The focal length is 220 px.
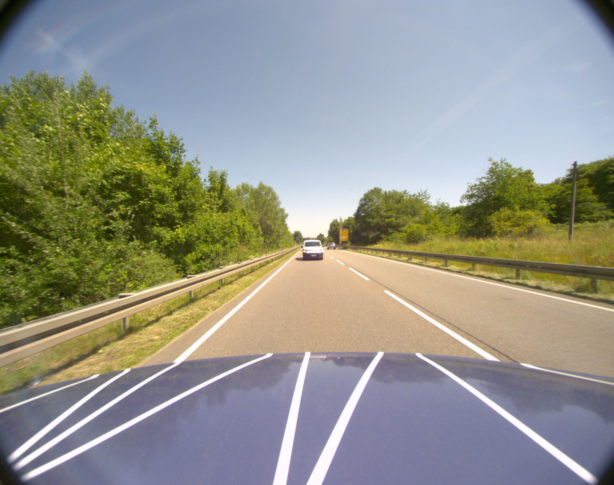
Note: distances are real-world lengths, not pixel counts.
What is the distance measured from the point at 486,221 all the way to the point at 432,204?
933 centimetres

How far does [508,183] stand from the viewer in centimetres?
2083

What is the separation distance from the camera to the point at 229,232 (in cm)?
1554

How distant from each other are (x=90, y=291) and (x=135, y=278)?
1199 millimetres

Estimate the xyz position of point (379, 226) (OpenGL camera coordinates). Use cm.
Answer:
(1441, 371, -4347)

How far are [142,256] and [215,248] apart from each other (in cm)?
486

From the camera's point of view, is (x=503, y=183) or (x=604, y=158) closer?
(x=503, y=183)

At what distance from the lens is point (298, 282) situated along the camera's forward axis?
9.04 m

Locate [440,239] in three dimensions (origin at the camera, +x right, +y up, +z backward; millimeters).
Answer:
(12338, 470, -20089)

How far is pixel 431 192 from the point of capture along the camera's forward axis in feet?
118

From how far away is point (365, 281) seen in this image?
8.51 metres

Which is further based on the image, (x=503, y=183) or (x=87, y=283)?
(x=503, y=183)

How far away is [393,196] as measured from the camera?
39749 mm

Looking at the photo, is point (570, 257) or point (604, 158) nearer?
point (570, 257)

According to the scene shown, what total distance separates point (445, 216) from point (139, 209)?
35.7 m

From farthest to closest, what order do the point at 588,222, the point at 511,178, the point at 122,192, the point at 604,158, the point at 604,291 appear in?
the point at 604,158, the point at 588,222, the point at 511,178, the point at 122,192, the point at 604,291

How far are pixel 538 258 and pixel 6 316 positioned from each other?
18062 millimetres

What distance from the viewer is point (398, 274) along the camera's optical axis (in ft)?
32.8

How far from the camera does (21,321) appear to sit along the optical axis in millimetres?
4674

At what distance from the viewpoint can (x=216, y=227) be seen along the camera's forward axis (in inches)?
561

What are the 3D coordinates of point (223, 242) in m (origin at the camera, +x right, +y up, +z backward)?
(-5.86, 0.16, -14.89)

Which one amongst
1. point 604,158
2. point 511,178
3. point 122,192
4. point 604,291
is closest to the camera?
point 604,291

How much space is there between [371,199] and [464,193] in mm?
18328
